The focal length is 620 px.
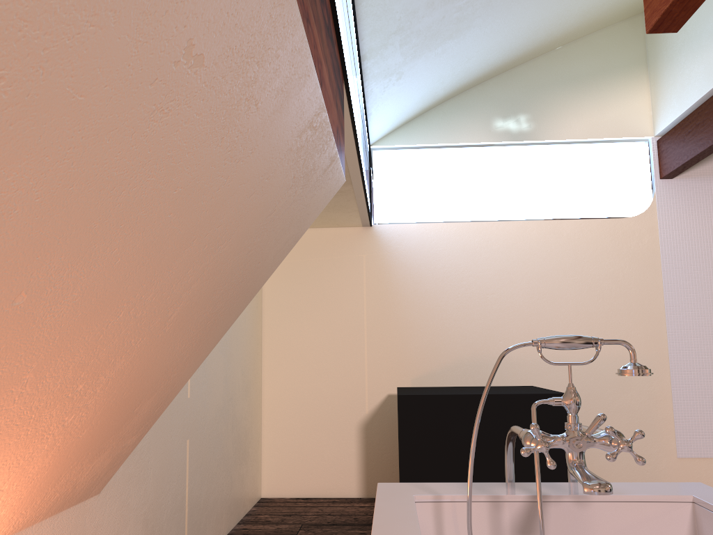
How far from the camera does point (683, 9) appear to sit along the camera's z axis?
6.38 feet

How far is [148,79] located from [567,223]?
13.2 ft

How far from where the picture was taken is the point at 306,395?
4.37 meters

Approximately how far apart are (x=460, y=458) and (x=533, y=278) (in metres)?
1.67

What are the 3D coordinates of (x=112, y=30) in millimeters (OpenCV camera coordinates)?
(-278, -298, 704)

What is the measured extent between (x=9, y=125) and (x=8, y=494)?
0.99m

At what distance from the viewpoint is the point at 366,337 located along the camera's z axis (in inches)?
173

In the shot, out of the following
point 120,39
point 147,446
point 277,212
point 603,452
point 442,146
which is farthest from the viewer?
point 442,146

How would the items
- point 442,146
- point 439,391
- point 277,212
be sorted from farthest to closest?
point 442,146, point 439,391, point 277,212

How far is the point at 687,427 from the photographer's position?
4.19m

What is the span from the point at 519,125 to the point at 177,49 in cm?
409

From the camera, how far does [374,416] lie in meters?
4.33

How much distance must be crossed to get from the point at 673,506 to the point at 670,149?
11.5ft

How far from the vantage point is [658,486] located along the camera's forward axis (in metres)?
1.49

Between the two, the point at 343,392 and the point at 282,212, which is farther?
the point at 343,392

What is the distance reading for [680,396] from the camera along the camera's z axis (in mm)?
4217

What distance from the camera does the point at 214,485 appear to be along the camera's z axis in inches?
127

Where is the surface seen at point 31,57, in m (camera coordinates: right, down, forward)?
(-0.33, -0.24, 0.63)

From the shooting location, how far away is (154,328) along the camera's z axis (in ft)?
4.65

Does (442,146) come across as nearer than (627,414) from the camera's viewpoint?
No

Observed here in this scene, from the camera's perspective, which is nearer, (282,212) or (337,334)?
(282,212)

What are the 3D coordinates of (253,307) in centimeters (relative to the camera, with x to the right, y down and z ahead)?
(-70, 10, 419)

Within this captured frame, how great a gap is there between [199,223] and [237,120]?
247 mm
